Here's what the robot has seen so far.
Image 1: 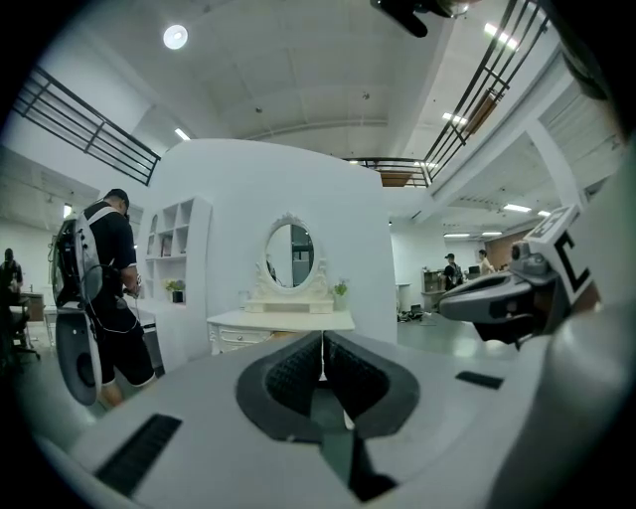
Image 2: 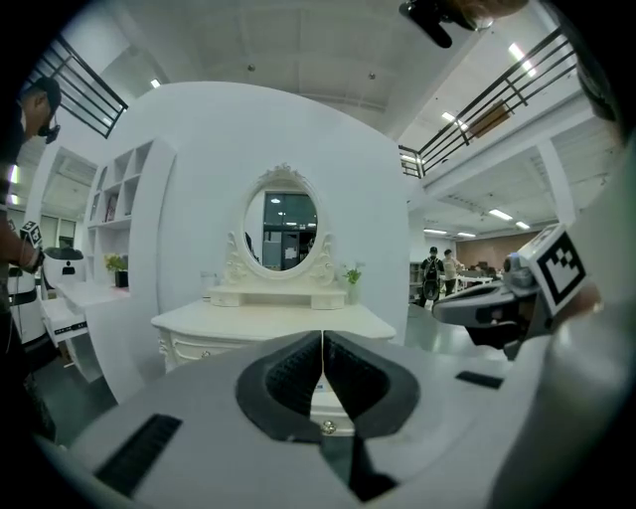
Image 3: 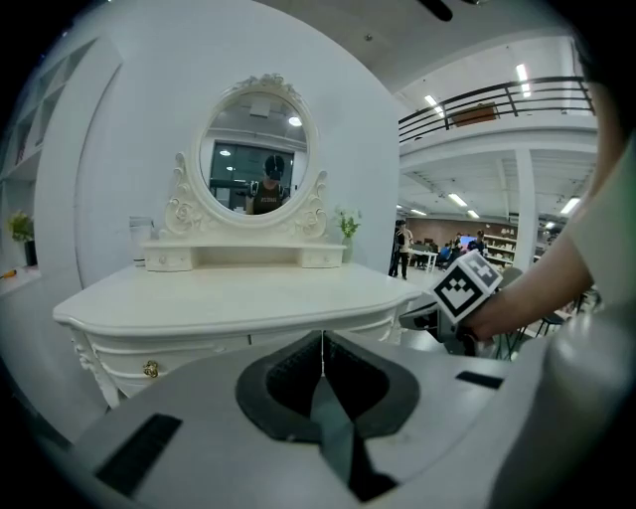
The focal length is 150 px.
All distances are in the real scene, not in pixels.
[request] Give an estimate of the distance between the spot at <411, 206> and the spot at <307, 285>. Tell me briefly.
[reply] About 504 cm.
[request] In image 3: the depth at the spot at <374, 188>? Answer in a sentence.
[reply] It's roughly 80 cm from the lens.
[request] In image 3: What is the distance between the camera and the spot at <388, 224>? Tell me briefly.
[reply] Approximately 92 cm.
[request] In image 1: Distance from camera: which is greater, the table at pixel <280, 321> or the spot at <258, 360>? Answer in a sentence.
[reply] That would be the table at pixel <280, 321>.
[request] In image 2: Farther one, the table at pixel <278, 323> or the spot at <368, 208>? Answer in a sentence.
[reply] The spot at <368, 208> sits farther back.
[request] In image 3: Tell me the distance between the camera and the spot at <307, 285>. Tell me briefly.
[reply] Estimated at 40 cm.
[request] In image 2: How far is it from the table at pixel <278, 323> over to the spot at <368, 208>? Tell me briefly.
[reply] 86 cm or so.
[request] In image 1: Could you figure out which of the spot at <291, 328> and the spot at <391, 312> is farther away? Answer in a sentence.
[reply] The spot at <391, 312> is deeper.
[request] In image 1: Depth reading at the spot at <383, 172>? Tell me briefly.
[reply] 301 cm.
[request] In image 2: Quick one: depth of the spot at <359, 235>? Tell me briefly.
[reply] 92 cm, roughly.
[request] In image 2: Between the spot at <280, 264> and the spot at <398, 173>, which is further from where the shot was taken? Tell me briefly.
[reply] The spot at <398, 173>, by depth.
